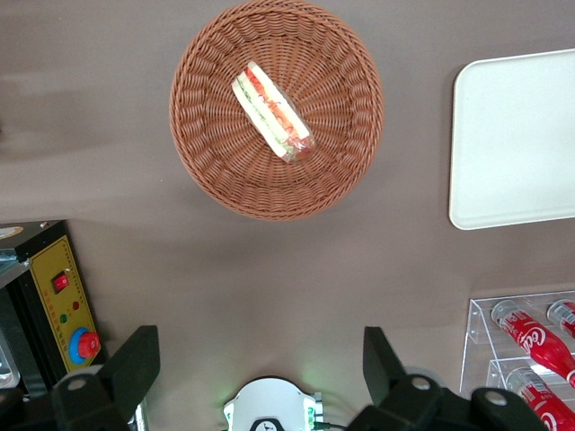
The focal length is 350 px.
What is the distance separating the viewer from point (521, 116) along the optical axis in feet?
1.756

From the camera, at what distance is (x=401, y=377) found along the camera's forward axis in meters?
0.111

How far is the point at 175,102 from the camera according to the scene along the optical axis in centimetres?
46.3

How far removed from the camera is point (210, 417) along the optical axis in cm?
73.5

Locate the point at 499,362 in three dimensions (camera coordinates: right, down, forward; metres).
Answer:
(0.406, 0.275, 0.669)

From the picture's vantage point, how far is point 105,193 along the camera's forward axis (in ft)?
1.843

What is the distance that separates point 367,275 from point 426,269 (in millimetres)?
107

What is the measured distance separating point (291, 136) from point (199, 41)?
172mm

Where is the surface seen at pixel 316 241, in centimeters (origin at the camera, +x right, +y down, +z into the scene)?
(4.6, 3.7, 60.0)

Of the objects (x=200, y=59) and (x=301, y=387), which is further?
(x=301, y=387)

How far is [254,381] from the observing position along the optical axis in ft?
2.248

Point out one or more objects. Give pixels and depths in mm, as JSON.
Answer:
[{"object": "sandwich", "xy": [271, 111], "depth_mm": 433}]

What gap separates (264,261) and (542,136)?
1.615ft

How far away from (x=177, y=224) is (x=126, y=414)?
486 millimetres

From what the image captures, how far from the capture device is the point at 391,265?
2.033ft

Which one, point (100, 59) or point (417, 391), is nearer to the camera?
point (417, 391)

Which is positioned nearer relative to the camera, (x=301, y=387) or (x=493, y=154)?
(x=493, y=154)

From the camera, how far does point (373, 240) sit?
0.602m
